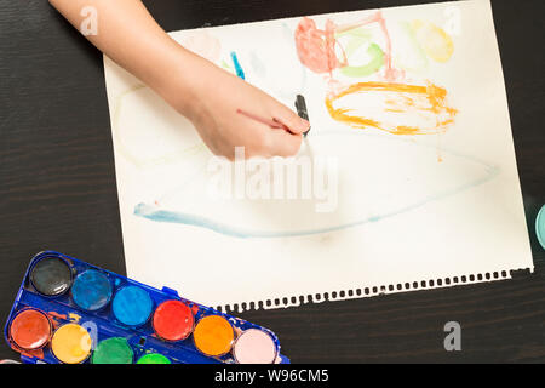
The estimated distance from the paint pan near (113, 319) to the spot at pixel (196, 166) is 13.0 cm.
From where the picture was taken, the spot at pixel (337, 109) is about 72.5 cm away.
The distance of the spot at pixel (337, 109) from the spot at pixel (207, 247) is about 14.4 cm.
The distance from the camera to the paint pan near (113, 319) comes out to 69.7 cm.
